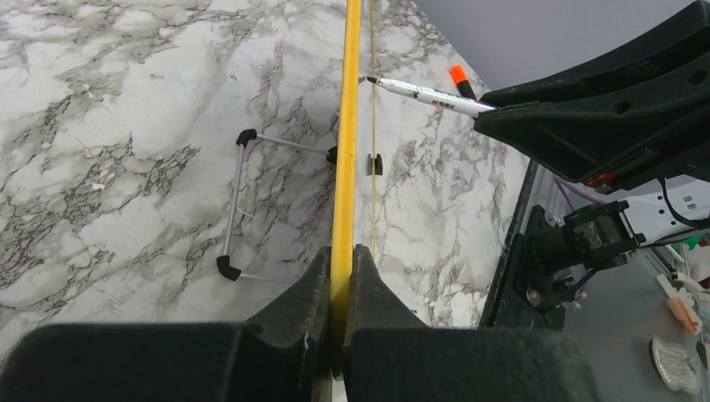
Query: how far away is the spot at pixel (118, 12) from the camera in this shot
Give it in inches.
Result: 15.1 inches
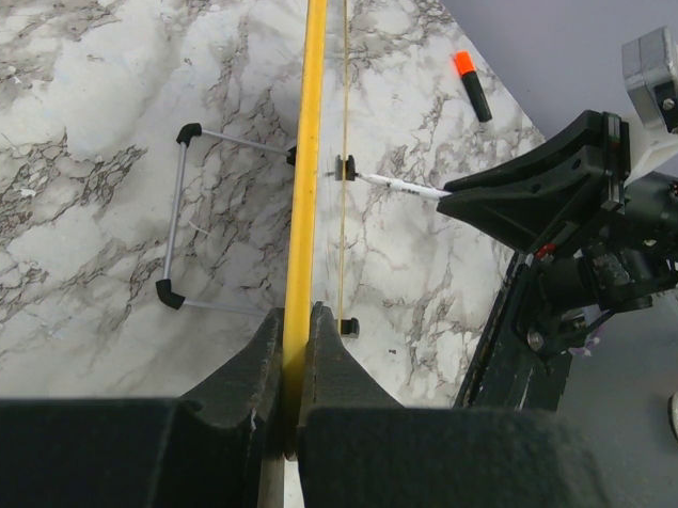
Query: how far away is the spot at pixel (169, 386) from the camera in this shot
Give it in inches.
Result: 12.6 inches
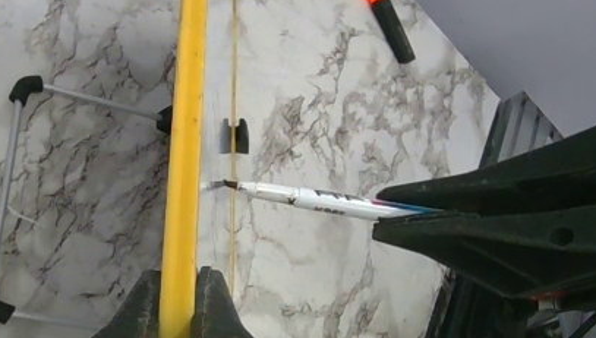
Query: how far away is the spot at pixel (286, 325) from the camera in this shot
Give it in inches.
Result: 17.6 inches
